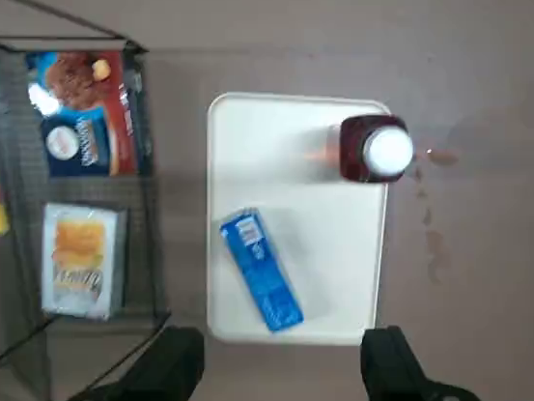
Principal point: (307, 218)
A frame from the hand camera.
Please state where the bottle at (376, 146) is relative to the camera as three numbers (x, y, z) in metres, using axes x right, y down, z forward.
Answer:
(0.058, -0.060, 0.312)
